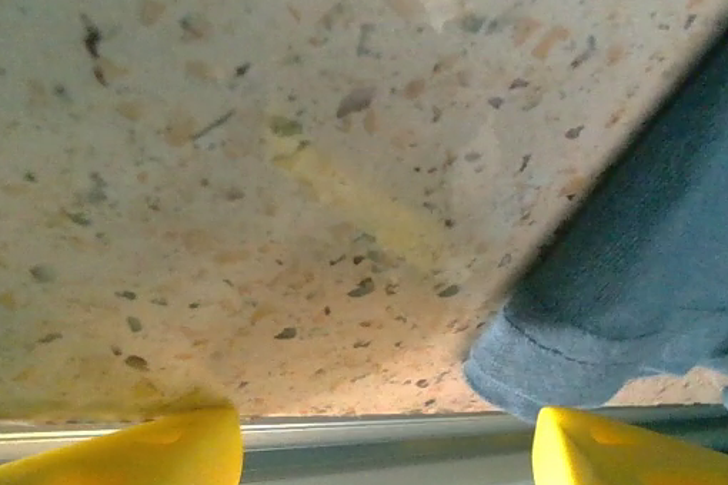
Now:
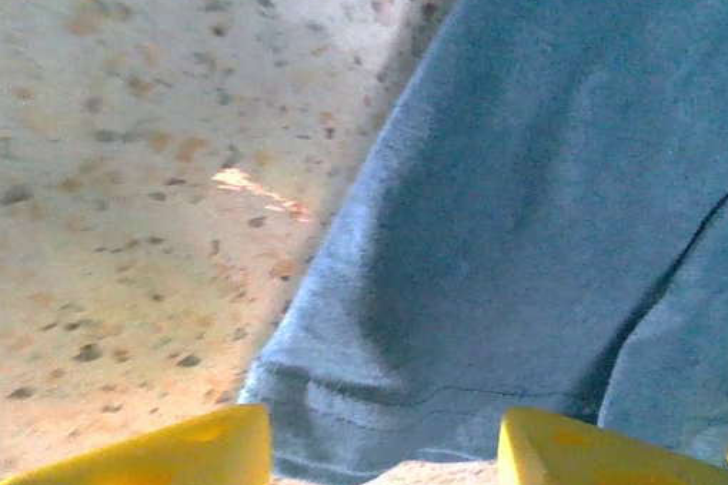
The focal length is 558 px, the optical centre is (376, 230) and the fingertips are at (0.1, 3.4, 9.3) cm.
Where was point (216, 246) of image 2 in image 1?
[526, 161]
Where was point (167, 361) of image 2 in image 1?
[430, 293]
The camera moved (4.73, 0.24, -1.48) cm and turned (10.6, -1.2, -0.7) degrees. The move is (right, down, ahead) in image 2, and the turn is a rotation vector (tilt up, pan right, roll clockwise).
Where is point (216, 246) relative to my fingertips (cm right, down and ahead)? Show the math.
Same point in image 1: (526, 161)
Lens distortion: small
Without the rotation = (526, 161) rotated by (-10.6, 1.2, 0.7) degrees = (538, 266)
Disparity in x = 538 − 216 = 322 px
Pixels from centre = 538 − 376 = 162 px
Depth = (focal length × move right − pixels from centre × move ahead) ÷ disparity = (558 × 4.73 − 162 × (-1.48)) ÷ 322 = (2639.34 − (-239.76)) ÷ 322 = 2879.1 ÷ 322 = 8.9 cm
Right of the camera = (x − centre x) × depth ÷ focal length = (216 − 376) × 8.9 ÷ 558 = -2.6 cm
Down from the camera = (y − centre y) × depth ÷ focal length = (246 − 230) × 8.9 ÷ 558 = 0.3 cm
From the fingertips = (right, down, depth) − fingertips = (-2.6, 0.3, 8.9) − (0.1, 3.4, 9.3) = (-2.7, -3.1, -0.4) cm
Is that point where the fingertips would close? no
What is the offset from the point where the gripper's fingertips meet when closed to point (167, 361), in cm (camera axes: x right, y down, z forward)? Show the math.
Same point in image 1: (430, 293)
Lens distortion: small
Without the rotation = (430, 293) rotated by (-10.6, 1.2, 0.7) degrees = (443, 402)
Disparity in x = 443 − 167 = 276 px
Pixels from centre = 443 − 376 = 67 px
Depth = (focal length × move right − pixels from centre × move ahead) ÷ disparity = (558 × 4.73 − 67 × (-1.48)) ÷ 276 = (2639.34 − (-99.16)) ÷ 276 = 2738.5 ÷ 276 = 9.9 cm
Right of the camera = (x − centre x) × depth ÷ focal length = (167 − 376) × 9.9 ÷ 558 = -3.7 cm
Down from the camera = (y − centre y) × depth ÷ focal length = (361 − 230) × 9.9 ÷ 558 = 2.3 cm
From the fingertips = (right, down, depth) − fingertips = (-3.7, 2.3, 9.9) − (0.1, 3.4, 9.3) = (-3.8, -1.1, 0.6) cm
Is that point where the fingertips would close? maybe
